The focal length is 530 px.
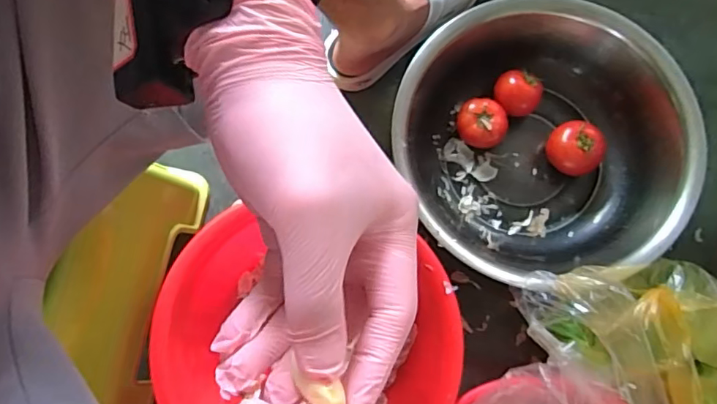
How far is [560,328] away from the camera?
24.79 inches

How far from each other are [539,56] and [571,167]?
16.4 cm

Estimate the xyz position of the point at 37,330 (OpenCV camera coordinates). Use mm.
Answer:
(-235, 94, 385)

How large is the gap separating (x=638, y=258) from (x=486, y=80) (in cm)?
32.8

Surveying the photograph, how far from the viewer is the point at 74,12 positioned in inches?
12.05

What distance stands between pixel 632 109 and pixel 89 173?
0.67m

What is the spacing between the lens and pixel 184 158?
0.77m

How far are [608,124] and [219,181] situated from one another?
22.24 inches

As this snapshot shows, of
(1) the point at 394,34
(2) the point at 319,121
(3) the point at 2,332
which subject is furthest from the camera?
(1) the point at 394,34

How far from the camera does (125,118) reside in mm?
387

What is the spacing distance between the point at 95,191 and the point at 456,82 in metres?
0.56

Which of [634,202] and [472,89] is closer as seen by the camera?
[634,202]

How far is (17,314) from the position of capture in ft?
1.22

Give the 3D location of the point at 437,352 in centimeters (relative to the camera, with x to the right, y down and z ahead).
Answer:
(8.7, 16.6, 59.4)

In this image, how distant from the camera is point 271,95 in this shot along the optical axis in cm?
19.4

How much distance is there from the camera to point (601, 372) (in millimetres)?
567

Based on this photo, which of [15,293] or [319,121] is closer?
[319,121]

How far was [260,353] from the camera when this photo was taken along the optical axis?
0.21 meters

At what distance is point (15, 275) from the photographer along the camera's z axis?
1.202 feet

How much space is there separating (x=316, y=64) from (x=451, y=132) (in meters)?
0.58

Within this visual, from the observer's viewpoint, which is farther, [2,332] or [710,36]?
[710,36]

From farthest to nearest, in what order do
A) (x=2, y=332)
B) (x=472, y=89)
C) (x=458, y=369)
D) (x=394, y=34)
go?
(x=472, y=89), (x=394, y=34), (x=458, y=369), (x=2, y=332)

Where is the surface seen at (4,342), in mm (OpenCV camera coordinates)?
(-240, 95, 358)
